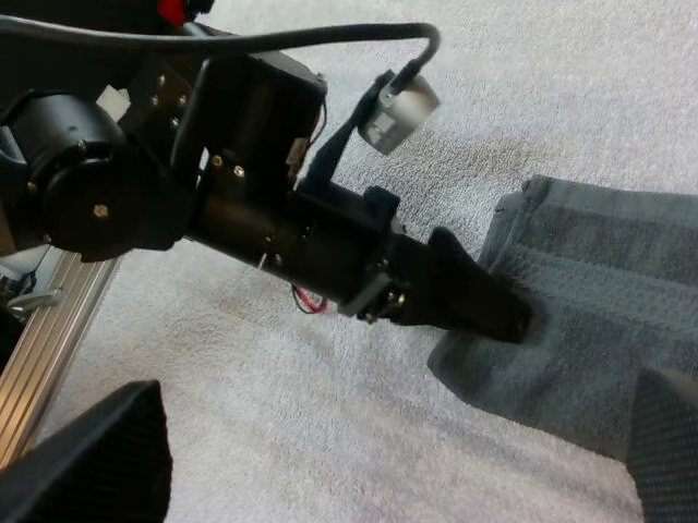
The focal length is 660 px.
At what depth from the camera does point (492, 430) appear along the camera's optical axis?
0.398m

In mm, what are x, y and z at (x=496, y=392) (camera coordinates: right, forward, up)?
(81, 384, -70)

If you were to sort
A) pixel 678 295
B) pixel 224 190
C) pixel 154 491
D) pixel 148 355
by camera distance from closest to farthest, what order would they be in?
pixel 154 491 < pixel 224 190 < pixel 678 295 < pixel 148 355

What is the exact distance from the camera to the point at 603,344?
1.207 feet

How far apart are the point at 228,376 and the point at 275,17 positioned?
1.228 ft

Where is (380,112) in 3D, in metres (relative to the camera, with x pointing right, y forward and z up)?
(0.012, 0.337, 0.081)

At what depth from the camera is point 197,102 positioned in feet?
0.907

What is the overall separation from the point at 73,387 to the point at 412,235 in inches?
14.20

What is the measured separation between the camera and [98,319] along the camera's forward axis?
0.643m

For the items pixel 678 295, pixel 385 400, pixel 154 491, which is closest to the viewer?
pixel 154 491

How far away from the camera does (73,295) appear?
2.133 ft

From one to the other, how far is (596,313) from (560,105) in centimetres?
16.0

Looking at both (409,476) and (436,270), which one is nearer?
(436,270)

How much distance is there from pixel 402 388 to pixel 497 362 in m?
0.077

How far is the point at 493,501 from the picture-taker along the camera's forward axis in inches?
15.05

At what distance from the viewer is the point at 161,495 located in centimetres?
10.1

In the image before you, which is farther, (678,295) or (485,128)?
(485,128)

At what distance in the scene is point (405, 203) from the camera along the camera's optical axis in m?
0.499

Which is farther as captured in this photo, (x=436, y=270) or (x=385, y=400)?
(x=385, y=400)

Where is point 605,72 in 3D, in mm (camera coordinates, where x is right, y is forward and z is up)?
(167, 450, 134)

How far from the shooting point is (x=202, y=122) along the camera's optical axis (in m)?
0.283

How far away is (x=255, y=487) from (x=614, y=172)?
322 millimetres

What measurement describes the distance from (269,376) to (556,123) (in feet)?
0.904
